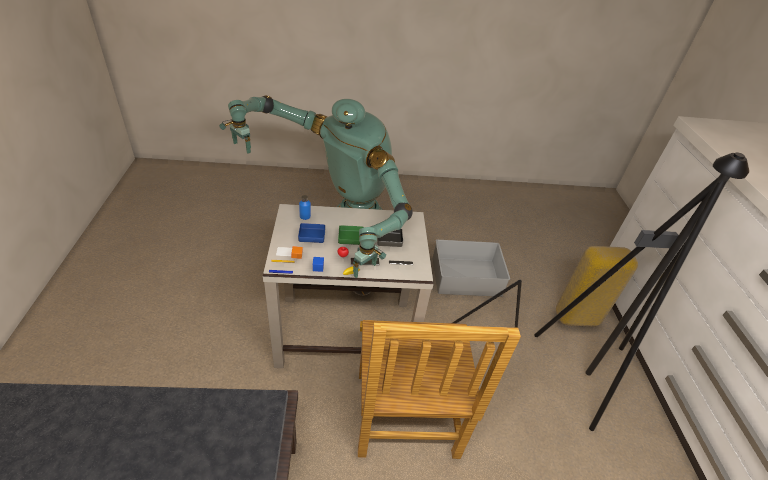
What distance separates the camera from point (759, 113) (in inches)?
113.60

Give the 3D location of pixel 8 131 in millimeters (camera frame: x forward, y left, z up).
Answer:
(2538, 2060, 595)

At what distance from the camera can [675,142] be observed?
268.0 centimetres

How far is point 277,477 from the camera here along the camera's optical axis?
1753 millimetres

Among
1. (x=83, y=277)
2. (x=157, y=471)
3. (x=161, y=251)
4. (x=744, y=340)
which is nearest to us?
(x=157, y=471)

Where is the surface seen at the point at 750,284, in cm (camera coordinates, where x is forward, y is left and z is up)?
(213.6, -169.3, -20.6)

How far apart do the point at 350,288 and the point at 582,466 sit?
63.12 inches

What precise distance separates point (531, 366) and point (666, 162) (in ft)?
4.783

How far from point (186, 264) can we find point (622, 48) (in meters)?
3.589

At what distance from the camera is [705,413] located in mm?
2359

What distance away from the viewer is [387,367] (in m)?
1.768

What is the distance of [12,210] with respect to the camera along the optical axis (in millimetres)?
2599

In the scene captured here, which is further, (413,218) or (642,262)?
(642,262)

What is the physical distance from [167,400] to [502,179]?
3.365 m

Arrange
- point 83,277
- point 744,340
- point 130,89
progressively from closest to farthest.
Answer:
point 744,340, point 83,277, point 130,89

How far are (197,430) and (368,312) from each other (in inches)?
54.30

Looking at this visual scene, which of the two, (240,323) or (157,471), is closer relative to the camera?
(157,471)

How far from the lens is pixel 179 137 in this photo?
155.11 inches

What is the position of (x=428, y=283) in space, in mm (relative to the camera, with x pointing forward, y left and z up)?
(2197, -211, -207)

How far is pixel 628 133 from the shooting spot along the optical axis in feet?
13.203

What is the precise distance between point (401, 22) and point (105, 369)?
2.949 meters

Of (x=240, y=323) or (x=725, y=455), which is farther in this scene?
(x=240, y=323)

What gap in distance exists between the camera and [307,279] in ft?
7.070
